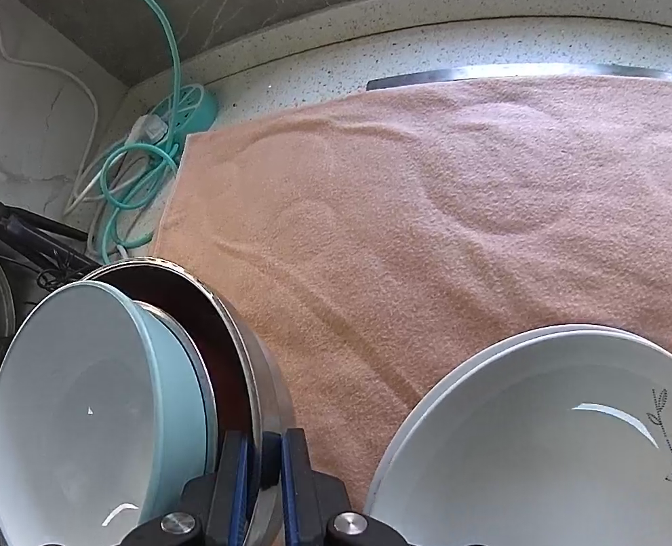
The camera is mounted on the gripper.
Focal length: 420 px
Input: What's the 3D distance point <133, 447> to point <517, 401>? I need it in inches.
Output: 6.3 inches
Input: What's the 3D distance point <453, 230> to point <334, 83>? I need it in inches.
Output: 10.3 inches
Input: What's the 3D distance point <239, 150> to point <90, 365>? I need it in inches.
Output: 11.3 inches
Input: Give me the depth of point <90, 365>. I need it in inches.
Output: 5.6 inches
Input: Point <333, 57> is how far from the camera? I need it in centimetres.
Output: 45.7 centimetres
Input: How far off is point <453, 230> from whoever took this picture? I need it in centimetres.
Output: 26.0 centimetres
